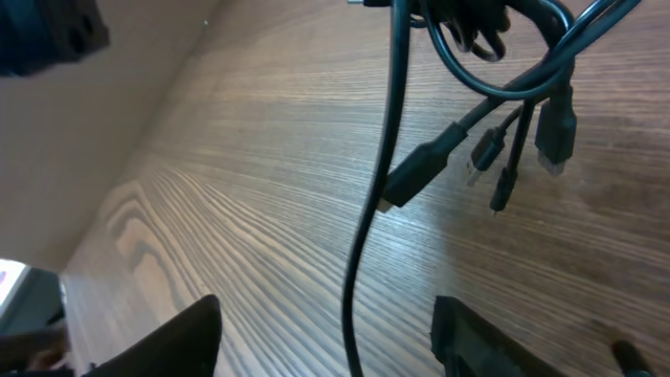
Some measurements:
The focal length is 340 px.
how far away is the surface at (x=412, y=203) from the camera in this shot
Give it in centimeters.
21.6 cm
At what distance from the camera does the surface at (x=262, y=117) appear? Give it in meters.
0.395 m
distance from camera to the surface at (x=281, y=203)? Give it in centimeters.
30.3 cm
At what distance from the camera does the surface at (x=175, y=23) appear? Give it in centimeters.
70.3 cm
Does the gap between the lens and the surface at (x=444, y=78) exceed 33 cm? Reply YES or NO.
NO
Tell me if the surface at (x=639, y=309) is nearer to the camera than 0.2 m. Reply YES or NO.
YES
